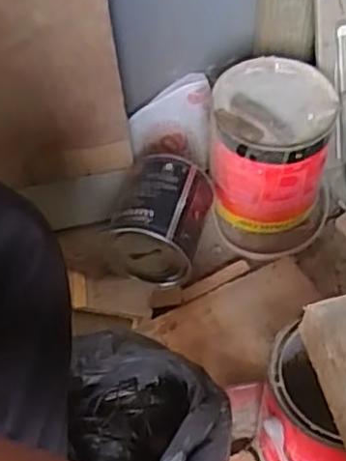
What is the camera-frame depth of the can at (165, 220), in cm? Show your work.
Opposite edges: (178, 156), (140, 280)
True span parallel to the image plane ≈ 15.8 cm
Span in the image = sqrt((178 - 140)^2 + (280 - 156)^2) = 130 px
Focal length ≈ 660 px
Distance from the camera = focal length * true span / span in the image = 660 * 15.8 / 130 = 80.2 cm
